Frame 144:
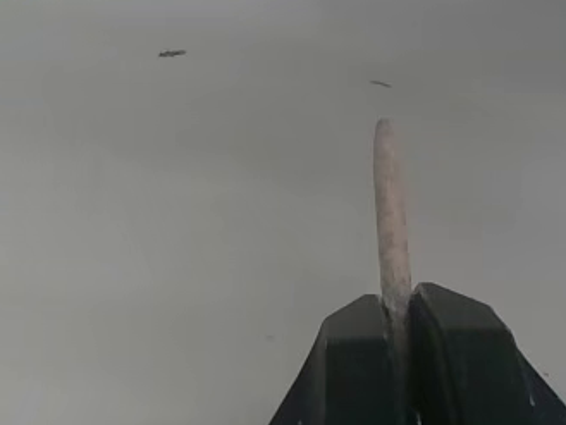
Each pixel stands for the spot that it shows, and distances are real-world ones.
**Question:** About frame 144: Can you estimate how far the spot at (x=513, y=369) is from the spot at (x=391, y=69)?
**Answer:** Straight line: 5.8 inches.

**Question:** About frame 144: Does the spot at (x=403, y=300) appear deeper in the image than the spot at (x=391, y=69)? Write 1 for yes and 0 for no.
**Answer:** 0

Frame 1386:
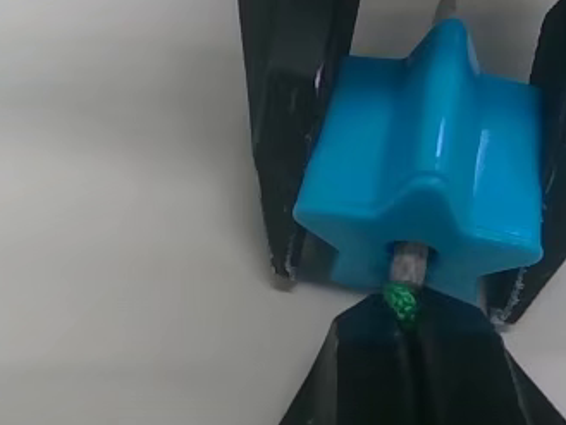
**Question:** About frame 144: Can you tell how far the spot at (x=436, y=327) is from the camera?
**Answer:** 3.1 inches from the camera.

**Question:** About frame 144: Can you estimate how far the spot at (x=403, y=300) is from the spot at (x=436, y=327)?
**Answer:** Around 0.9 inches, point to point.

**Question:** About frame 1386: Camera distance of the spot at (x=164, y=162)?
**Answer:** Depth: 4.8 inches.

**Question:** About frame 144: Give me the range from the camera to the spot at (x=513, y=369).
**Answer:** It's about 2.7 inches away.

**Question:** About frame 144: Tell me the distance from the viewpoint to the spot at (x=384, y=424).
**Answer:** It's about 2.6 inches away.

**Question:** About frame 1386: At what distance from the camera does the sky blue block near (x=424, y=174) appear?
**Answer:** It's 3.2 inches away.

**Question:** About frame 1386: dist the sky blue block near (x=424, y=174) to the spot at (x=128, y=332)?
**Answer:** 2.0 inches

